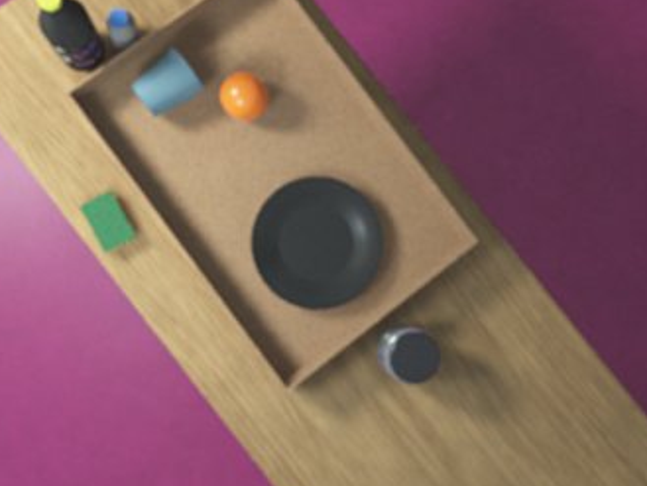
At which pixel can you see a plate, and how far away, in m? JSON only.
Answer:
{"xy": [317, 243], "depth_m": 1.424}

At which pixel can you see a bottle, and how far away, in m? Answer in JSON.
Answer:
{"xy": [69, 30], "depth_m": 1.174}

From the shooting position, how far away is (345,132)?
4.714 feet

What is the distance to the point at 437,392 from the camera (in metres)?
1.454

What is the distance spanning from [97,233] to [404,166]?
0.536 metres

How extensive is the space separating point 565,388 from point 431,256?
0.324 m

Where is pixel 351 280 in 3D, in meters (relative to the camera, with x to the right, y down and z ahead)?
(0.046, 0.062, 1.422)

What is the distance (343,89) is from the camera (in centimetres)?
143.8

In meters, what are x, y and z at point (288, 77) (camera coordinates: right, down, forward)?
(-0.062, -0.289, 1.425)

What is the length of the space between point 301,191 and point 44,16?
1.663 feet

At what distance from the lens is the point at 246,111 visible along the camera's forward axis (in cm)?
134.7

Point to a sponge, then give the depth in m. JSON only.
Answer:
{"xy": [109, 221], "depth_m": 1.357}

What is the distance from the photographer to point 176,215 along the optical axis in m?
1.397

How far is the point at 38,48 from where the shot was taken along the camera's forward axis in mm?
1373

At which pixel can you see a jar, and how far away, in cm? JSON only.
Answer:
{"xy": [408, 355], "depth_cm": 134.7}

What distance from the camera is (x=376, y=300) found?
1439 millimetres

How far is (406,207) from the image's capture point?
144.9 cm
